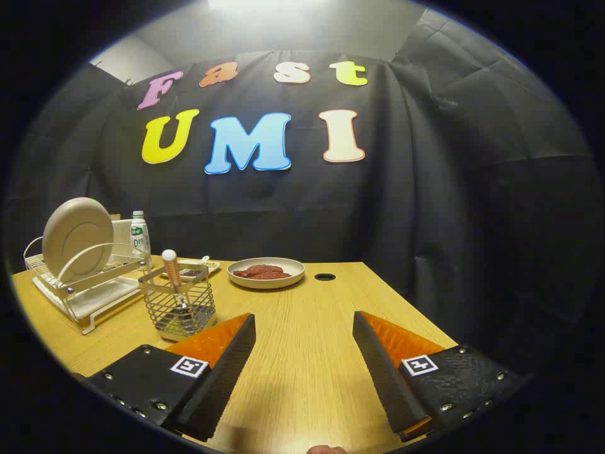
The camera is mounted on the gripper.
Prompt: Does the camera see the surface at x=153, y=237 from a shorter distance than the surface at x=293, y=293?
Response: Nope.

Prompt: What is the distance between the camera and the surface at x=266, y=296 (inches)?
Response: 14.8 in.

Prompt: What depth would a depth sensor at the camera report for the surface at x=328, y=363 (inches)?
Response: 6.9 in.

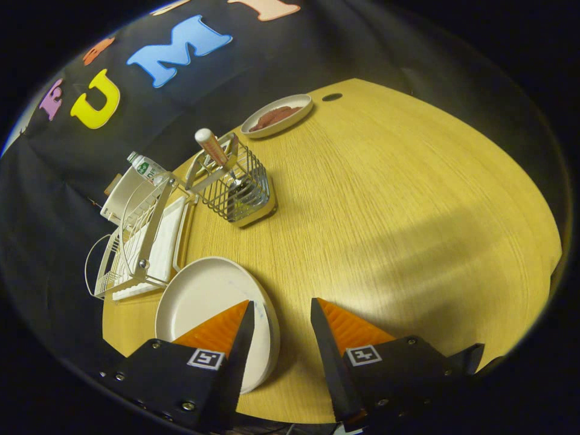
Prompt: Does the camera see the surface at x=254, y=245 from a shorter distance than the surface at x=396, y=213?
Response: Nope.

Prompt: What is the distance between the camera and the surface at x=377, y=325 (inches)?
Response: 4.8 in.

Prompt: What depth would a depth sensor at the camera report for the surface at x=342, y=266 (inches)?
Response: 6.8 in.

